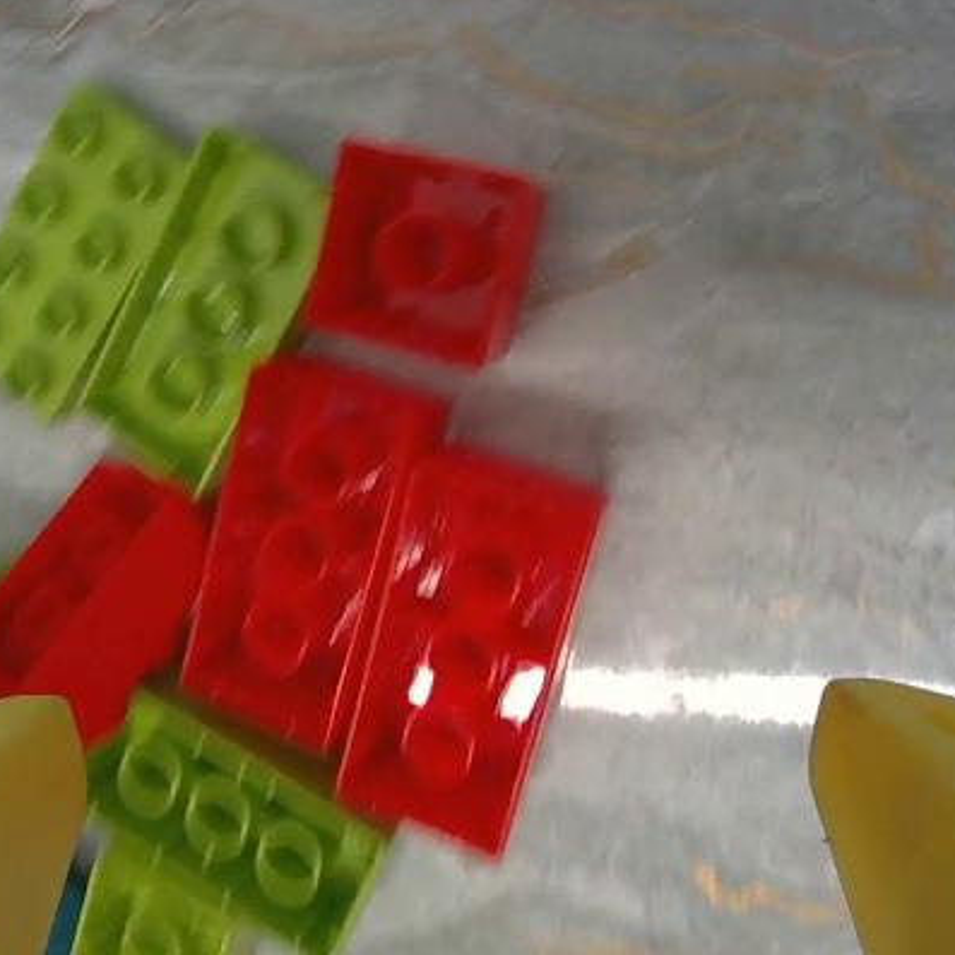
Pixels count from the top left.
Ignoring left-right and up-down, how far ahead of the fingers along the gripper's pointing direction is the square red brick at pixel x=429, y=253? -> 7.9 cm
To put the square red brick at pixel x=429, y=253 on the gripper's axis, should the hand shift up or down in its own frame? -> up
